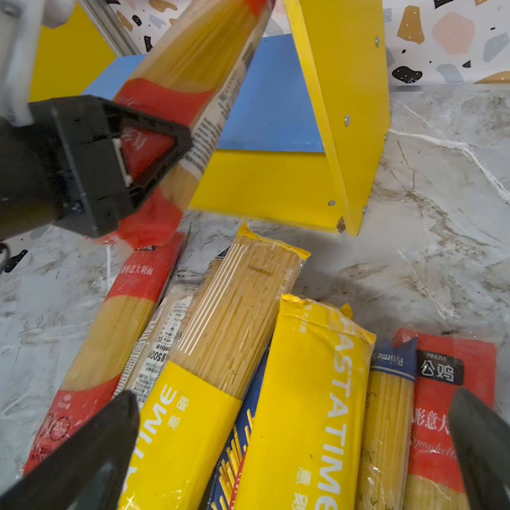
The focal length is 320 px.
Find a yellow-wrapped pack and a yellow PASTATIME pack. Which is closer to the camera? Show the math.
Yellow-wrapped pack: pixel (193, 403), depth ~ 25.8 cm
Yellow PASTATIME pack: pixel (299, 469), depth ~ 21.4 cm
Comparison: 21.4 < 25.8
Closer to the camera: yellow PASTATIME pack
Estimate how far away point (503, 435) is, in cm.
7.3
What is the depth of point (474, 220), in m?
0.36
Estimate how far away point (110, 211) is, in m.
0.17
